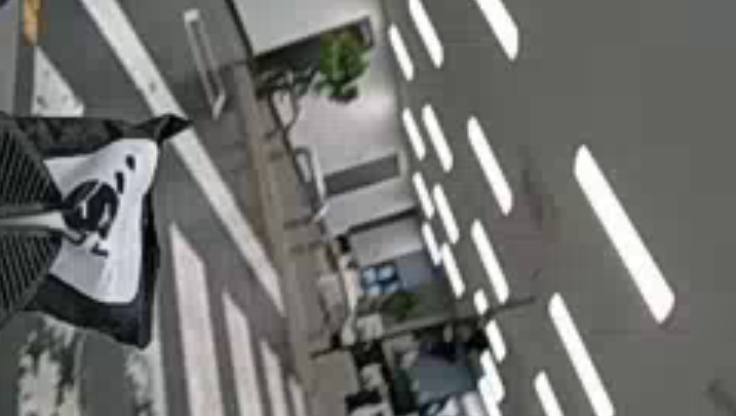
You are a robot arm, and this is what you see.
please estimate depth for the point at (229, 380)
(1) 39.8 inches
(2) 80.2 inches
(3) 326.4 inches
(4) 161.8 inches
(4) 161.8 inches
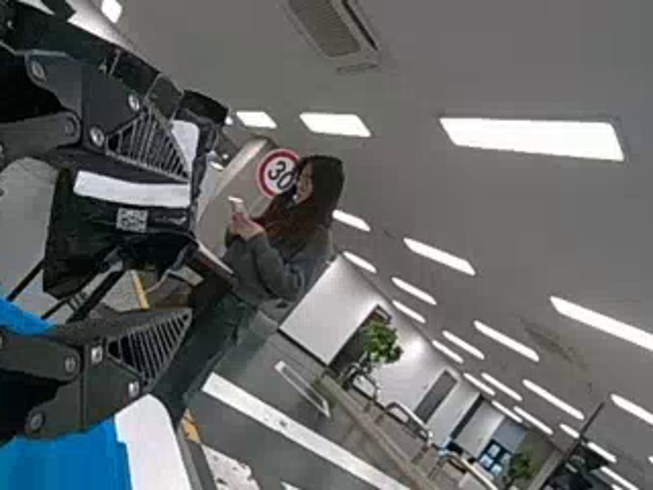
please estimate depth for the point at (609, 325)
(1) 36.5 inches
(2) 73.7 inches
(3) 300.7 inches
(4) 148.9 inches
(4) 148.9 inches
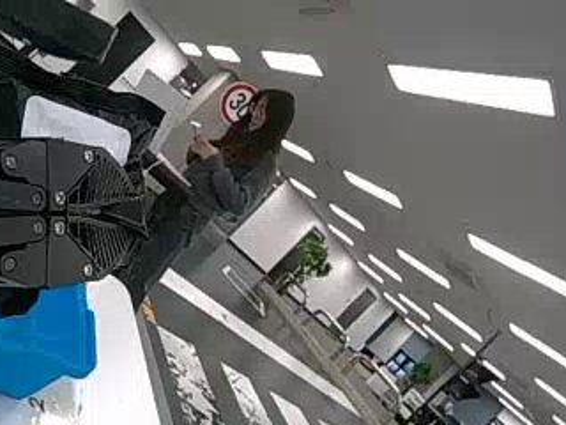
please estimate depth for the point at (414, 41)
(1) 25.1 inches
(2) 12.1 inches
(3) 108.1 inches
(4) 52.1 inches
(3) 108.1 inches
